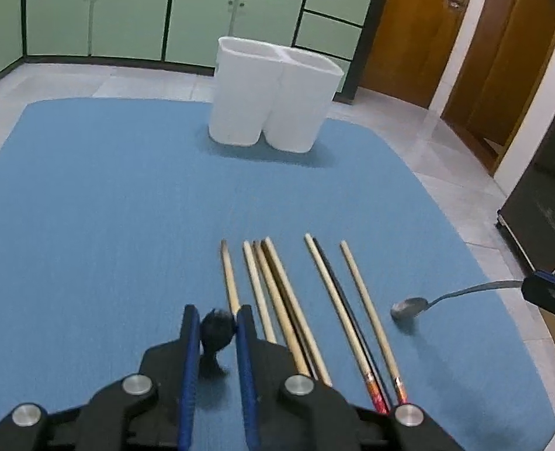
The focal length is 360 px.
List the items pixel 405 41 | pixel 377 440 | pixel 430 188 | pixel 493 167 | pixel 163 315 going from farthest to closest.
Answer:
pixel 405 41 → pixel 493 167 → pixel 430 188 → pixel 163 315 → pixel 377 440

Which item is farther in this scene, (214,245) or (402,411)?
(214,245)

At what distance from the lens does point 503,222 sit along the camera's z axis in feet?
5.080

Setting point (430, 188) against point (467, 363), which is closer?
point (467, 363)

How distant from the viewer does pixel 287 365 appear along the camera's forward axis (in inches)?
3.48

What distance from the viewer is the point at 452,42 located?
7.979ft

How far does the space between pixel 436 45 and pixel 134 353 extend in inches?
121.06

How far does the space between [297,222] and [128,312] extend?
190 millimetres

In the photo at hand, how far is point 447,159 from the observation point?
6.772 feet

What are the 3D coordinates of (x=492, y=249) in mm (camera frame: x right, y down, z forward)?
(1008, 103, 1451)

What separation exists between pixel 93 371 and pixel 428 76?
3128 millimetres

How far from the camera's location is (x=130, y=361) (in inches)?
8.24

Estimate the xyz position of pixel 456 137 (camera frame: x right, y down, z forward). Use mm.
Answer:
(1421, -673, 2499)

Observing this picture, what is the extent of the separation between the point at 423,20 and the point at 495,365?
2820mm

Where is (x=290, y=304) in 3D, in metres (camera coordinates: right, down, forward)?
(0.011, 0.062, 0.280)

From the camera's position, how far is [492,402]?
0.853ft

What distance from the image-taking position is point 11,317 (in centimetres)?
19.7

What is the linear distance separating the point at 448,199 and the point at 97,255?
5.650 ft

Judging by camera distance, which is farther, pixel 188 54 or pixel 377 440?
pixel 188 54

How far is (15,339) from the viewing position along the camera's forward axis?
0.187 m

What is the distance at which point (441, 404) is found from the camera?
248mm

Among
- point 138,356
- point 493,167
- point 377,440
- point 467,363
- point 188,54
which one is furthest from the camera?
point 493,167

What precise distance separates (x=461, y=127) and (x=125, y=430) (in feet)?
10.772
